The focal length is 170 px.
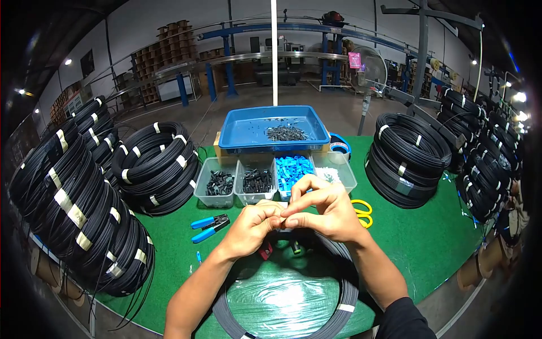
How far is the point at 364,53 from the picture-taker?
0.980m

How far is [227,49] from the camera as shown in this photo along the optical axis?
3.240m

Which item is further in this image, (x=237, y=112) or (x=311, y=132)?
(x=237, y=112)

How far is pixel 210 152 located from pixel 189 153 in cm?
20.4

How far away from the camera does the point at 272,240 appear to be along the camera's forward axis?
0.418m

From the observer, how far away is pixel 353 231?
0.676 feet

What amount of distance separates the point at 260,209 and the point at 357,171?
1.584 feet

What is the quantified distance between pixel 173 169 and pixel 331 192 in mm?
430

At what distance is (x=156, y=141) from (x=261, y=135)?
0.410 meters

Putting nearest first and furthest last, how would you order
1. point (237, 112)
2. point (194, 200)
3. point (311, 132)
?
point (194, 200) → point (311, 132) → point (237, 112)

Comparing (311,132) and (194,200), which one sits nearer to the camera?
(194,200)

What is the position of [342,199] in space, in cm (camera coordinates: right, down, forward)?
(9.7, 3.8, 21.7)

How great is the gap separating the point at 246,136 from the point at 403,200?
0.581 meters

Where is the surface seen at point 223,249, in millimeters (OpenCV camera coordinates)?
(-70, 119, 241)

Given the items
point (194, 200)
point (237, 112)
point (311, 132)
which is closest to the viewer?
point (194, 200)

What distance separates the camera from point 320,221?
0.698 feet

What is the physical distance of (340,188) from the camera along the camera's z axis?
0.728 feet

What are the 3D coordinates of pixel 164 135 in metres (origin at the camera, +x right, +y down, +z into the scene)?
(-0.405, -0.139, 0.572)

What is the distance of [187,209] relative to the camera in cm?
50.1

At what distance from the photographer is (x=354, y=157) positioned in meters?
0.658

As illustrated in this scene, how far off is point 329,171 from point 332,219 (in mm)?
403

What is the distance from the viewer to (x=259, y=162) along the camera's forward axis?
0.581 metres
